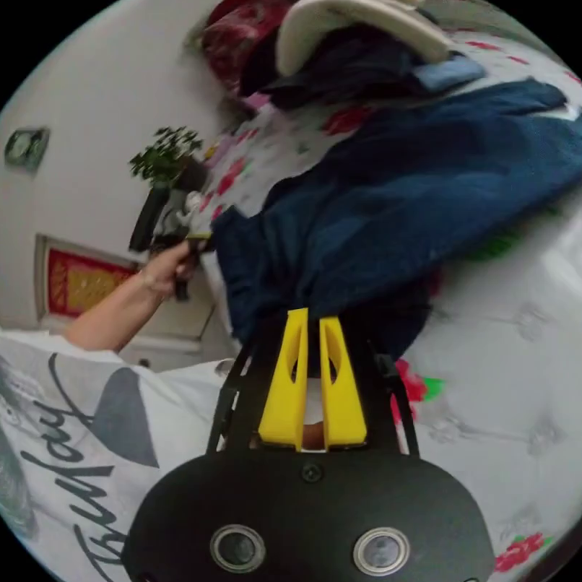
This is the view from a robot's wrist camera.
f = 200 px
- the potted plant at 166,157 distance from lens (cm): 84
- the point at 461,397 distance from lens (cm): 12
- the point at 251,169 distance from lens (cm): 62
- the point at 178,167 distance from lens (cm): 86
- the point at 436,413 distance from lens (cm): 14
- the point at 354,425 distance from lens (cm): 5
